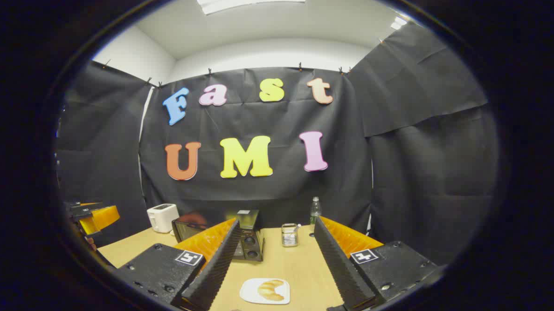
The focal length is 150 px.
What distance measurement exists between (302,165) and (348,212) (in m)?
0.517

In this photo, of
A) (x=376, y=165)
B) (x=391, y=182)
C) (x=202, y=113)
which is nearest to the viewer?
(x=391, y=182)

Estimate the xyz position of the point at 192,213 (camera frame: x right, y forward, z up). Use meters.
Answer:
(-0.413, 0.584, -0.318)

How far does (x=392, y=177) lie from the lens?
727 millimetres

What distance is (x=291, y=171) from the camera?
3.194ft

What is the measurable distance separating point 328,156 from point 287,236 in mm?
652

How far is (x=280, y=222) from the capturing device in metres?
0.912

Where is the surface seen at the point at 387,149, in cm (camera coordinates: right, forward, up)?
(72.7, 78.3, 5.4)

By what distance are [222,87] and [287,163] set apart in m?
0.896

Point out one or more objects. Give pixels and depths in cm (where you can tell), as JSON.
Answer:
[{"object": "metal holder", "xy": [289, 234], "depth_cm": 59.9}, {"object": "small white plate", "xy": [252, 294]}, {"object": "croissant", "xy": [270, 289]}]

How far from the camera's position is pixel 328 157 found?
3.247ft

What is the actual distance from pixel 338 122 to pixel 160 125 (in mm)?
1466

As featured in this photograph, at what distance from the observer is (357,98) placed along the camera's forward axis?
1.054 metres

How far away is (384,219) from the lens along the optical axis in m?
0.724

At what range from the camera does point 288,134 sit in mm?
1035

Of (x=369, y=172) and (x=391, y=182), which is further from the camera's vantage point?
(x=369, y=172)

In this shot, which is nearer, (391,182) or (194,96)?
(391,182)

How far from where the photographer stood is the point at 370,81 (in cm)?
85.9
